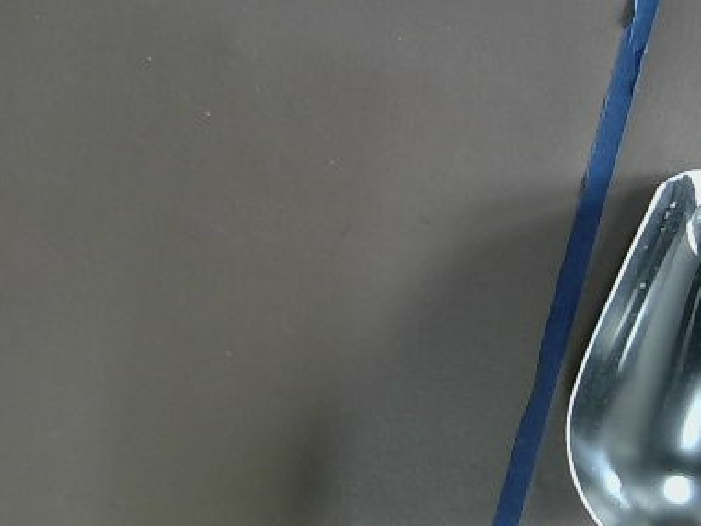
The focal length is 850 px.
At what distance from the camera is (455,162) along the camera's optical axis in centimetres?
33.6

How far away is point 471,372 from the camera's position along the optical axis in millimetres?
342

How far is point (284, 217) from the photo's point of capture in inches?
13.53

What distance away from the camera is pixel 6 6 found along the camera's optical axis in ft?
1.14

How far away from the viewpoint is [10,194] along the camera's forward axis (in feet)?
1.16

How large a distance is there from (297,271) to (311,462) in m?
0.08

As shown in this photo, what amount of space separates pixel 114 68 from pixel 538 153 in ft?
0.57

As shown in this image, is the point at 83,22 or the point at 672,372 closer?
the point at 672,372

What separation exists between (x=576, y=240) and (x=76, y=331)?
0.21 meters

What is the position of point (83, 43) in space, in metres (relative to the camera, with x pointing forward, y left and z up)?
(0.346, 0.107, 0.089)

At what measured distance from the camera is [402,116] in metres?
0.34

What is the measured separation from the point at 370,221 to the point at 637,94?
0.12m

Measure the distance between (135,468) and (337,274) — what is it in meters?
0.12

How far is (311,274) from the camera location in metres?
0.34

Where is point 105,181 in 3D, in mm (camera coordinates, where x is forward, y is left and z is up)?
(349, 100, 33)

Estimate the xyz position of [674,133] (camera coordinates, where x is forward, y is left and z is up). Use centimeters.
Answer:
(32.7, -12.6, 5.0)

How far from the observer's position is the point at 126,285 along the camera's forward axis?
0.35m

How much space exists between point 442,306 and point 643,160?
9.7 centimetres

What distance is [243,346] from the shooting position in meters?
0.35

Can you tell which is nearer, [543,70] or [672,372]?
[672,372]

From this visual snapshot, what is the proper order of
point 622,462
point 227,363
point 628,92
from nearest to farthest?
point 622,462 → point 628,92 → point 227,363

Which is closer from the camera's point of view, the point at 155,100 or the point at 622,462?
the point at 622,462

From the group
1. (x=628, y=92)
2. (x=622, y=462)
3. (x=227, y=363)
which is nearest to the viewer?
(x=622, y=462)
